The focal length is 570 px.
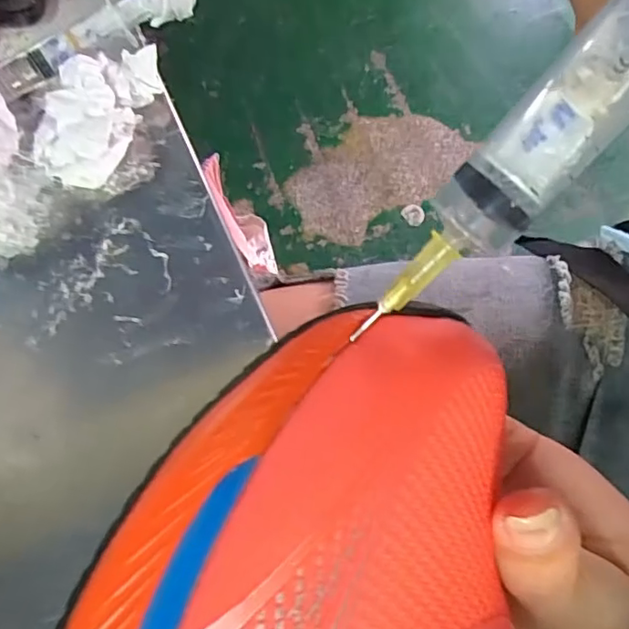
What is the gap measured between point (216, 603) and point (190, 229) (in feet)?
0.674

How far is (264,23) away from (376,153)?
0.449m

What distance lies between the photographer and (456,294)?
34.8cm

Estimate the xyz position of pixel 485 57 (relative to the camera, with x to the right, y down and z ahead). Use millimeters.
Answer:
(385, -578, 1289)

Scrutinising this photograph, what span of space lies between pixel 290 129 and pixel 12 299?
3.374 feet

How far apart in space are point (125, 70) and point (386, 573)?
0.910 feet

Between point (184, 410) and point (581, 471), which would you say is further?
point (184, 410)

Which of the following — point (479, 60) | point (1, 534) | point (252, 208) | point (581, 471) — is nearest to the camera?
point (581, 471)

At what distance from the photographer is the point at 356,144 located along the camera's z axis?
1195 mm

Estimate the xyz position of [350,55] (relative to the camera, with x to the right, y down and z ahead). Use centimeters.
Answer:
(8.1, -58.7, 129.6)

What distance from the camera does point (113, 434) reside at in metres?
0.239

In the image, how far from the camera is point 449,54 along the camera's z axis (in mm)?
1279

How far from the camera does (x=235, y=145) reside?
1192mm

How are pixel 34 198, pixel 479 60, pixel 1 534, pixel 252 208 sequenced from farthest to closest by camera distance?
pixel 479 60 > pixel 252 208 > pixel 34 198 > pixel 1 534

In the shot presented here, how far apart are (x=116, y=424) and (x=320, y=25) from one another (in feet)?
4.333

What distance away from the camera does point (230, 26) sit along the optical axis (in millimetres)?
1318

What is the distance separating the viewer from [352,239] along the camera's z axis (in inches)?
43.56

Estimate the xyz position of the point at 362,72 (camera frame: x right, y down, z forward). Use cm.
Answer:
(10.8, -54.5, 129.0)

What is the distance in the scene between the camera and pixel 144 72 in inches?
11.50

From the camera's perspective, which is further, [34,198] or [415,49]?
[415,49]

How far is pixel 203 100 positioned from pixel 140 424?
1.125 meters

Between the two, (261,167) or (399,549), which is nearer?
(399,549)

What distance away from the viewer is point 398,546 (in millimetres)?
103
